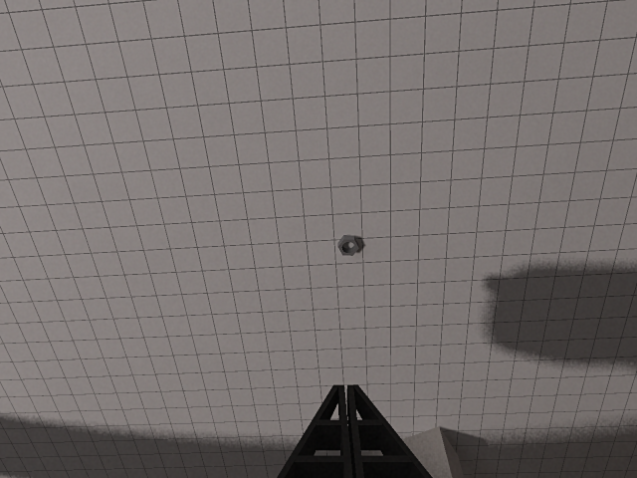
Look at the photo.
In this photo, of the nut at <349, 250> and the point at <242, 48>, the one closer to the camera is the point at <242, 48>.
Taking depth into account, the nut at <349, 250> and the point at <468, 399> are 5 in apart.
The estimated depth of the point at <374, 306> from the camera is 10 in.
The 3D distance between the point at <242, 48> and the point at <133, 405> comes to 9 in.
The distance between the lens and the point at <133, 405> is 12 in.
